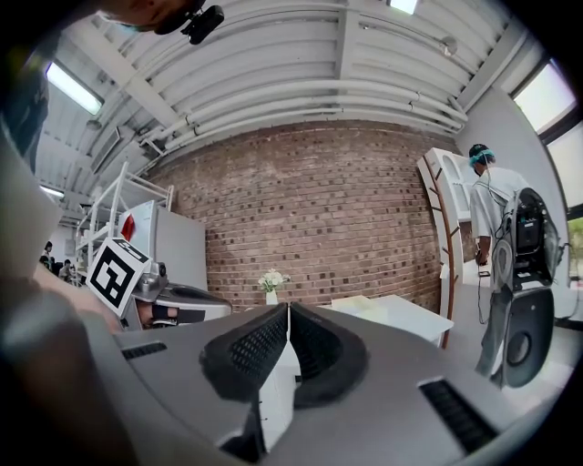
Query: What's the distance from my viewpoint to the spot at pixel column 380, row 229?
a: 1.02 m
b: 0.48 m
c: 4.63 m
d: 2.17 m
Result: a
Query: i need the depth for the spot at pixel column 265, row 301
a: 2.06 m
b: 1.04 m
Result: b
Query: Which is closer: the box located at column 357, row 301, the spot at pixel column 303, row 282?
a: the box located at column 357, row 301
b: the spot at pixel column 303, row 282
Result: a
